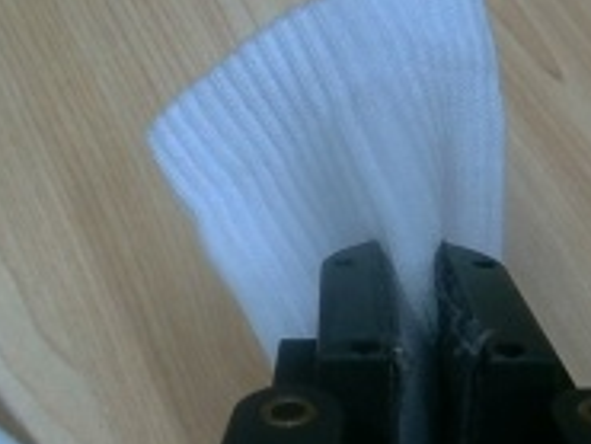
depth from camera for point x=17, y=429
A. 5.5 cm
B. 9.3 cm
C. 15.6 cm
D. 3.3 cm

C. 15.6 cm

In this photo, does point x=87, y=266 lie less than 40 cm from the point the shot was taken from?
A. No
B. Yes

B. Yes

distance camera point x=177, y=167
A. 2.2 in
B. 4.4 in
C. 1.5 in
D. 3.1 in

B. 4.4 in

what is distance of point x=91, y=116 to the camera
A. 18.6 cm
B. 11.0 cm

A. 18.6 cm

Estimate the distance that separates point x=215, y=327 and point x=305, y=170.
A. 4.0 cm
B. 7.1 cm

B. 7.1 cm

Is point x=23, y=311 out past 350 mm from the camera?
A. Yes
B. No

B. No

